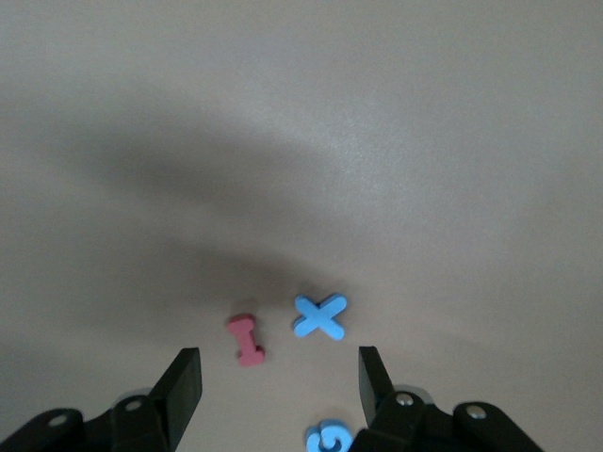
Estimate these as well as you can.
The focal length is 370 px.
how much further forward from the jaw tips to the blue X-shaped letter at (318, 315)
The gripper's remaining advance to be level with the blue X-shaped letter at (318, 315) is 6.2 centimetres.
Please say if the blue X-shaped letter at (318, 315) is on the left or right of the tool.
Relative to the gripper, the blue X-shaped letter at (318, 315) is on the right.
